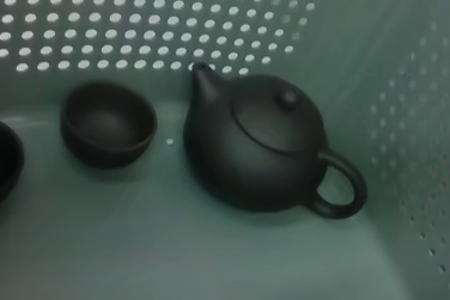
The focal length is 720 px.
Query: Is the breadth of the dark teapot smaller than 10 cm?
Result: yes
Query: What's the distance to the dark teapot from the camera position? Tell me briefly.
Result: It's roughly 37.0 cm from the lens.
